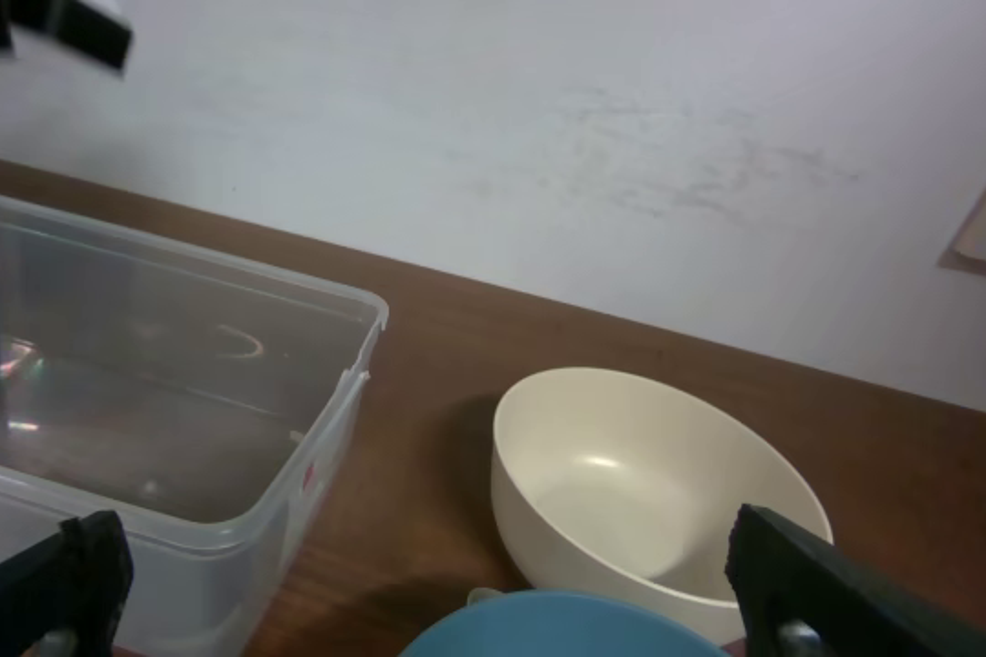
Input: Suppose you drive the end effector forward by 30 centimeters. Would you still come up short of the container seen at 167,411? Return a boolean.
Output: False
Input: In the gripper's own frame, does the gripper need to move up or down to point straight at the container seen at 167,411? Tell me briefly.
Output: Move the gripper down.
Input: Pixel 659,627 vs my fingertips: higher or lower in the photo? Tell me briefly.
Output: Pixel 659,627 is lower in the photo.
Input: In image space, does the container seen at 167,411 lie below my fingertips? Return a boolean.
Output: False.
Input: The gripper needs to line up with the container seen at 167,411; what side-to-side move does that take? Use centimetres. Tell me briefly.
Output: It's 15.6 centimeters to the left.
